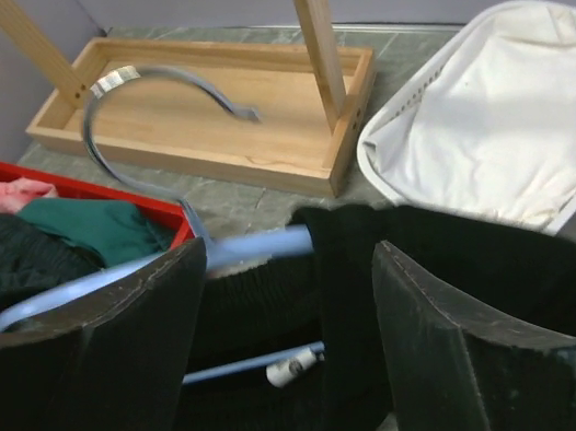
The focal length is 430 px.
Query: whats closer to the camera the point at (517, 324) or the point at (268, 95)
Result: point at (517, 324)
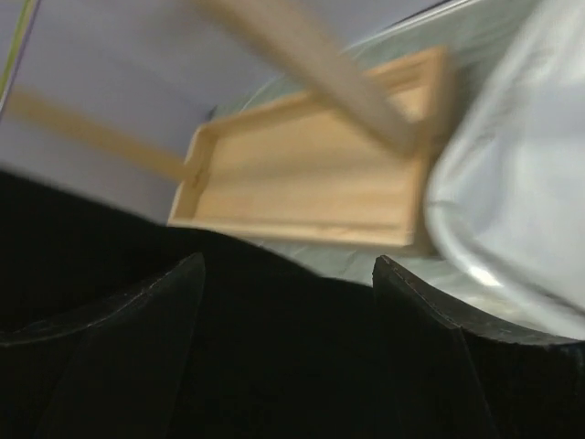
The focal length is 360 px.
Query: whats closer to the camera the point at (254, 61) or the point at (317, 216)
Result: point at (317, 216)
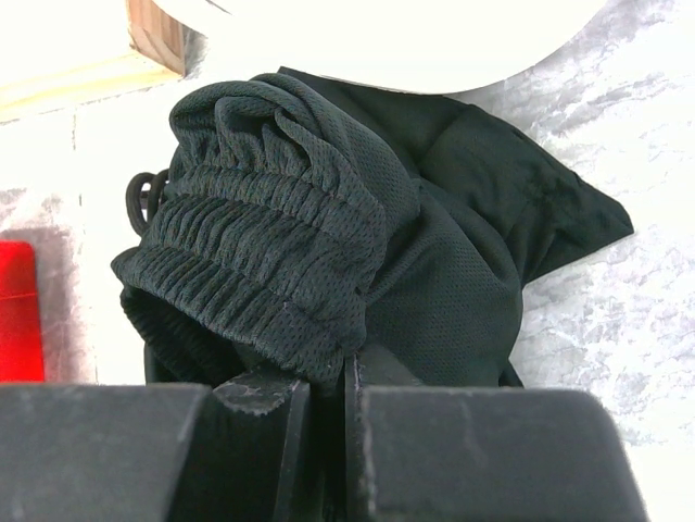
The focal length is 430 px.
Query: whats closer to the camera the point at (209, 246) or the point at (598, 193)
Result: point at (209, 246)
